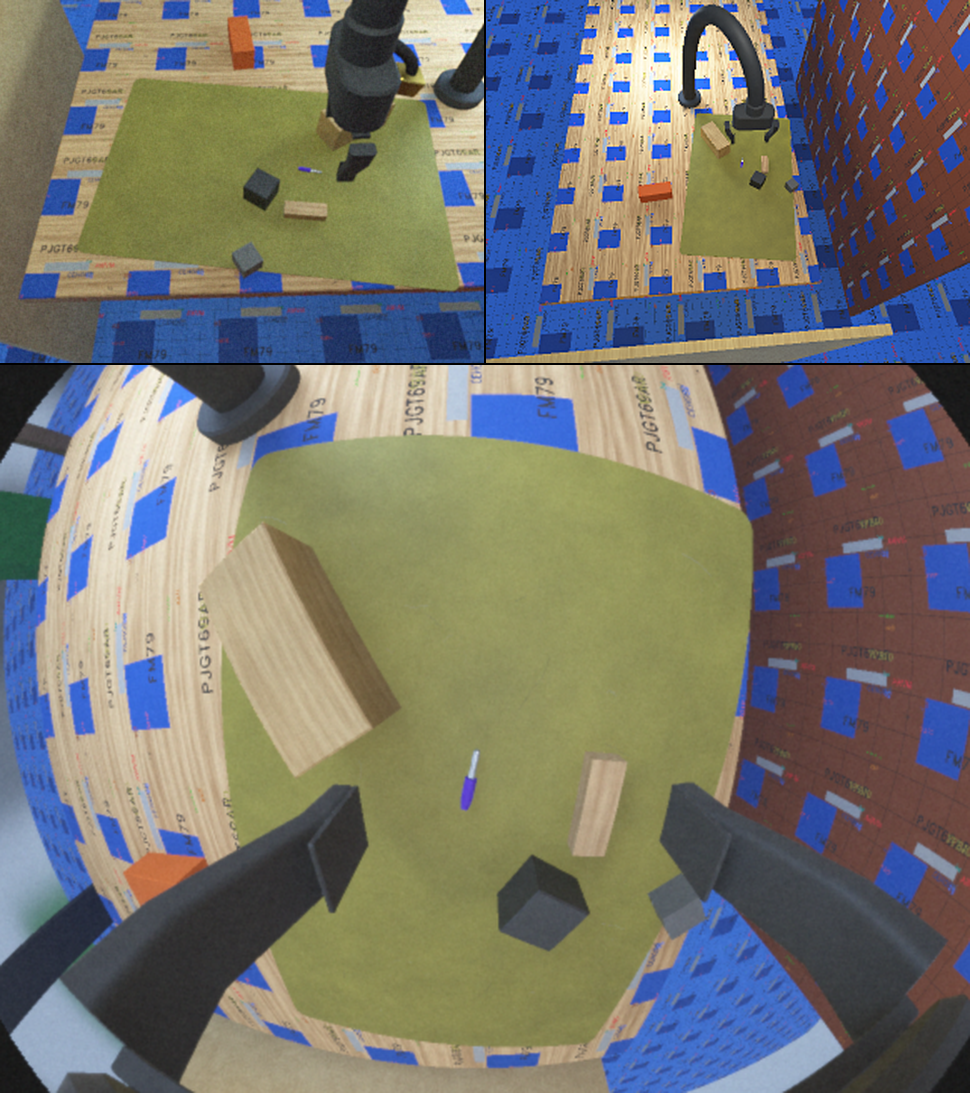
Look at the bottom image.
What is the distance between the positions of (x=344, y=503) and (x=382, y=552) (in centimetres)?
4.5

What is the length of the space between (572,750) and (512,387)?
0.822ft

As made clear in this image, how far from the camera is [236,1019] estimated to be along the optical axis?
305mm

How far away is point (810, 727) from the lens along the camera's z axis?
1.335 ft

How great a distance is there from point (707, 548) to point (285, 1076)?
91.0 cm

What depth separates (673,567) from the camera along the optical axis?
18.1cm

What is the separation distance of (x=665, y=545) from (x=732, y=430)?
73.5 cm

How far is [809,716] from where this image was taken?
41.1 centimetres

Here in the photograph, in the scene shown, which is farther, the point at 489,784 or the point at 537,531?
the point at 489,784

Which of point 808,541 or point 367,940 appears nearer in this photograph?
point 367,940

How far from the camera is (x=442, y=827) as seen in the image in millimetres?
219

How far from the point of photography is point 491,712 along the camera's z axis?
20.2 centimetres

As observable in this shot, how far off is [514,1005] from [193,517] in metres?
0.513

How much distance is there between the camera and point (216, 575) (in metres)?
0.127

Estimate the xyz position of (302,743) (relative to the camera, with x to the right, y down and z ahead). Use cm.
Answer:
(-8.4, 0.6, 14.6)

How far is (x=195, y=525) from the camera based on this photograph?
17.1 centimetres

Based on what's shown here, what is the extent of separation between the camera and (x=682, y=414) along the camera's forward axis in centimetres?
15.4

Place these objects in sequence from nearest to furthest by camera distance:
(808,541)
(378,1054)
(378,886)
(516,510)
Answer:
(516,510), (378,886), (378,1054), (808,541)

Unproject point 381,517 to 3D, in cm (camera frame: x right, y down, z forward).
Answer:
(-6.2, -12.6, 17.6)

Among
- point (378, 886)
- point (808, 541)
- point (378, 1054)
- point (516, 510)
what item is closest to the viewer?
point (516, 510)

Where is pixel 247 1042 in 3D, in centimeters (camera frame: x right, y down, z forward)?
(-47.5, 61.0, 37.2)

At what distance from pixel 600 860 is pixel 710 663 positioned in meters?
0.155
